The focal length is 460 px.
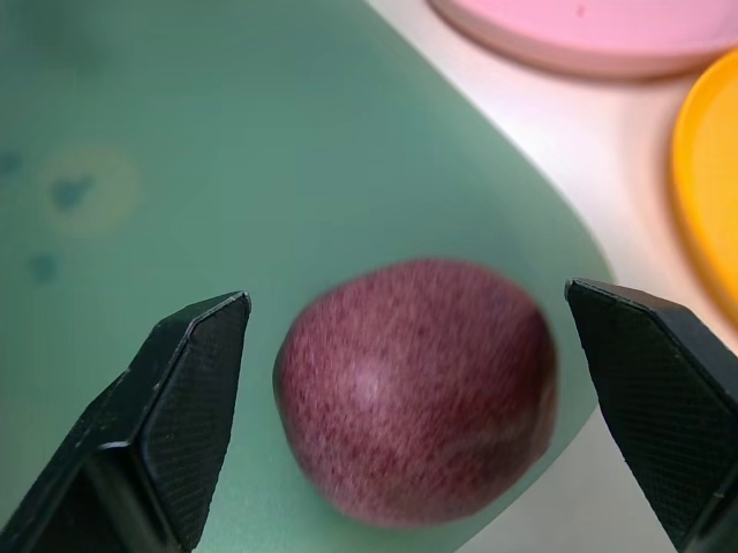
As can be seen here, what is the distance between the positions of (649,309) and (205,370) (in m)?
0.074

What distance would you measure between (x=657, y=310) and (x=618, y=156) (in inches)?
5.51

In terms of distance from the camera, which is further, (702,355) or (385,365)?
(385,365)

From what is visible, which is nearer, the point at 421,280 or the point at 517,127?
the point at 421,280

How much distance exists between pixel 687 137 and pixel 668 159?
0.034ft

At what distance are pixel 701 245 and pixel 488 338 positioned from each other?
12.1 centimetres

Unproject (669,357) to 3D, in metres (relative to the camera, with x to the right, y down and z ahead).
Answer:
(0.046, 0.012, 0.068)

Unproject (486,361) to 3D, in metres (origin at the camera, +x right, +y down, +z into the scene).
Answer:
(0.024, 0.017, 0.089)

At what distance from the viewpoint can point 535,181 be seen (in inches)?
7.18

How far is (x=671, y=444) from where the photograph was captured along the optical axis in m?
0.068

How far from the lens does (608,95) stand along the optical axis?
206 mm

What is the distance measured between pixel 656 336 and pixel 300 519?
0.295 feet

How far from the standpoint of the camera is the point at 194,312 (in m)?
0.079

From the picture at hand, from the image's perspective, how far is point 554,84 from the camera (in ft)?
0.690

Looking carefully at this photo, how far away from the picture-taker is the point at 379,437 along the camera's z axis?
8.6 centimetres

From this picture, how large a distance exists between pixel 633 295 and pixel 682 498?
33mm

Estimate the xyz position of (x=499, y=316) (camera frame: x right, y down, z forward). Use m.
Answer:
(0.028, 0.008, 0.093)

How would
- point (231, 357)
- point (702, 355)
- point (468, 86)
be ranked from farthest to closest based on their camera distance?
point (468, 86)
point (231, 357)
point (702, 355)

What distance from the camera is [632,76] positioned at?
0.206m

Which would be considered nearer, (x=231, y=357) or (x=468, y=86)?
(x=231, y=357)

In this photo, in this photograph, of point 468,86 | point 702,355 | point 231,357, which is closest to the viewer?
point 702,355

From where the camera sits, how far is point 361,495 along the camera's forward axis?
0.089 metres

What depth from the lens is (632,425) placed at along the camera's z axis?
0.077 meters
